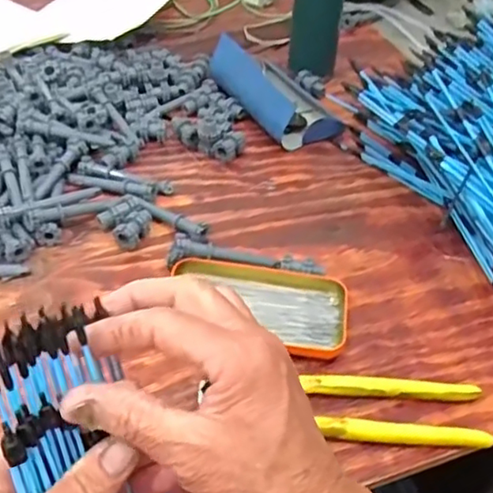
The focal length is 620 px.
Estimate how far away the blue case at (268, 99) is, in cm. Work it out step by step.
Edge pixels: (221, 33), (336, 136)
Physical span ≈ 17.7 cm
Apparent span = √((336 - 221)² + (136 - 33)²) = 154 px
Depth = focal length × physical span / apparent span = 620 × 17.7 / 154 = 71.3 cm
